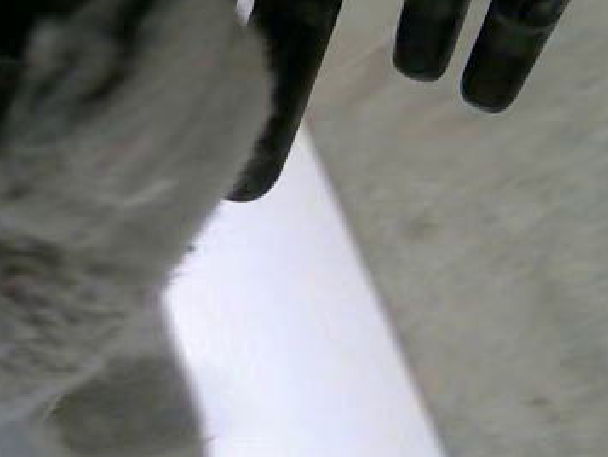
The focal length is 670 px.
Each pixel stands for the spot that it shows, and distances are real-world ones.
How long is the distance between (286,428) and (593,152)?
39.9cm

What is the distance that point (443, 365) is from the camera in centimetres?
69.5

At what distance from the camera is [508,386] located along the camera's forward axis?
26.17 inches

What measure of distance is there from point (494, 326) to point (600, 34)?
28.9 centimetres

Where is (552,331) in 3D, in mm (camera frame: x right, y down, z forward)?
(230, 97, 652)

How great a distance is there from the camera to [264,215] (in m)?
0.59

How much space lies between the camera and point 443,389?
27.27 inches

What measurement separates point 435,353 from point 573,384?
0.424 feet

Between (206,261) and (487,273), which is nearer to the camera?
(206,261)

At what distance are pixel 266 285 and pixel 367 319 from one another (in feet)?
0.60

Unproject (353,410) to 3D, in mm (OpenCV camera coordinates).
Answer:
(40, 149, 555)

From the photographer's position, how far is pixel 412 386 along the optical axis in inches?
27.57

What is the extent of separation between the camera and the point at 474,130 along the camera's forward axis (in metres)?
0.71

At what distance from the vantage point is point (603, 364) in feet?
2.07

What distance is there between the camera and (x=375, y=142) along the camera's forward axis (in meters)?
0.76

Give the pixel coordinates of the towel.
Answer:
[14,222]

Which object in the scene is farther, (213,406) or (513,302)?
(513,302)

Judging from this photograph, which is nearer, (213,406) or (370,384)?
(213,406)
